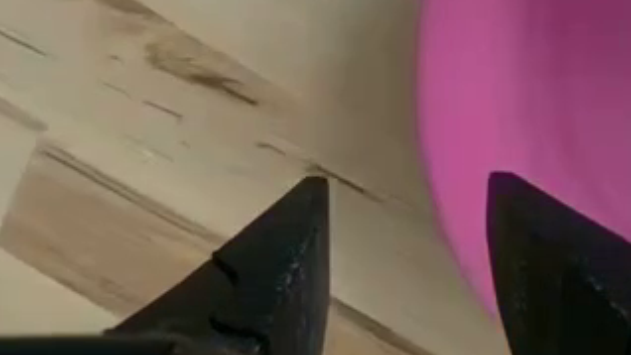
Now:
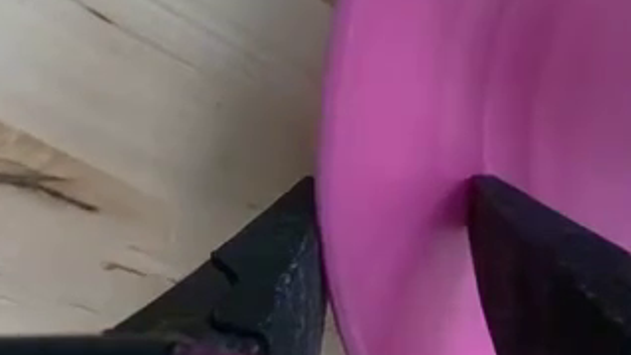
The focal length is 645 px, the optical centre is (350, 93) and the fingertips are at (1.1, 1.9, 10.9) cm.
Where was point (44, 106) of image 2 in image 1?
[228, 30]
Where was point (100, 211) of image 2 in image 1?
[258, 105]
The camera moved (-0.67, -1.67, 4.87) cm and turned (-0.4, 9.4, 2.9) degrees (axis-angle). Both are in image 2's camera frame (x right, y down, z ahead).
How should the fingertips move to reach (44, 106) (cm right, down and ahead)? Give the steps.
Match in image 1: (228, 30)
Lens distortion: small
Corrected for the turn = (228, 30) rotated by (0.4, -9.4, -2.9) degrees = (110, 32)
Disparity in y = 32 - 106 = -74 px
Pixels from centre = 32 - 93 = -61 px
Depth = (focal length * move down - pixels from centre * move ahead) / disparity = (645 * (-1.67) - (-61) * 4.87) / (-74) = (-1077.15 - (-297.07)) / (-74) = -780.08 / (-74) = 10.5 cm
Right of the camera = (x - centre x) * depth / focal length = (44 - 350) * 10.5 / 645 = -5.0 cm
Down from the camera = (y - centre y) * depth / focal length = (106 - 93) * 10.5 / 645 = 0.2 cm
From the fingertips = (right, down, depth) - fingertips = (-5.0, 0.2, 10.5) - (1.1, 1.9, 10.9) = (-6.1, -1.7, -0.4) cm
Would closing now pinch that exact spot? no
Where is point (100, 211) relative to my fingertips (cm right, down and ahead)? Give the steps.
Match in image 1: (258, 105)
Lens distortion: small
Corrected for the turn = (258, 105) rotated by (0.4, -9.4, -2.9) degrees = (147, 108)
Disparity in y = 108 - 211 = -103 px
Pixels from centre = 108 - 93 = 15 px
Depth = (focal length * move down - pixels from centre * move ahead) / disparity = (645 * (-1.67) - 15 * 4.87) / (-103) = (-1077.15 - 73.05) / (-103) = -1150.2 / (-103) = 11.2 cm
Right of the camera = (x - centre x) * depth / focal length = (100 - 350) * 11.2 / 645 = -4.3 cm
Down from the camera = (y - centre y) * depth / focal length = (211 - 93) * 11.2 / 645 = 2.0 cm
From the fingertips = (right, down, depth) - fingertips = (-4.3, 2.0, 11.2) - (1.1, 1.9, 10.9) = (-5.4, 0.1, 0.3) cm
Would closing now pinch that exact spot? no
